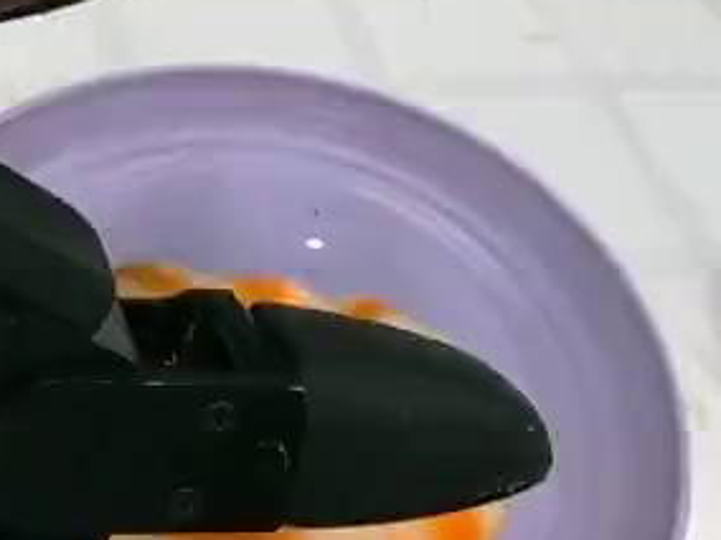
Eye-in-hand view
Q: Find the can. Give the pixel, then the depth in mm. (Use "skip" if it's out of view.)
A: skip
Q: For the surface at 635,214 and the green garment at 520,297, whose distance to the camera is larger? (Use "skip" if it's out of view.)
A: skip
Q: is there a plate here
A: yep
